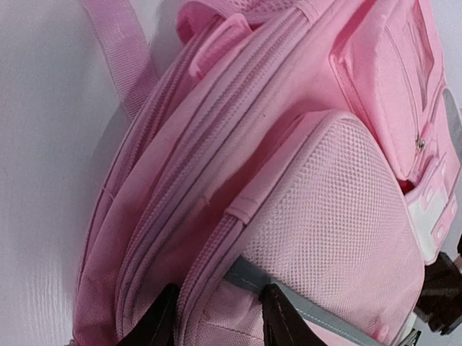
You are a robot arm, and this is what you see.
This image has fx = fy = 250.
From the wrist cam's point of view, where is the student bag at pixel (289,144) relative to the gripper's aim, horizontally and vertically (meters)? -> right by 0.023, up by 0.058
From the wrist cam's point of view, where is the grey trim strip at pixel (253,277) relative to the gripper's aim, horizontally and vertically (meters)? -> right by 0.010, up by 0.014
Along the approach axis, how far is the student bag at pixel (289,144) ahead of the jaws (meters)? Number only. -> 0.020
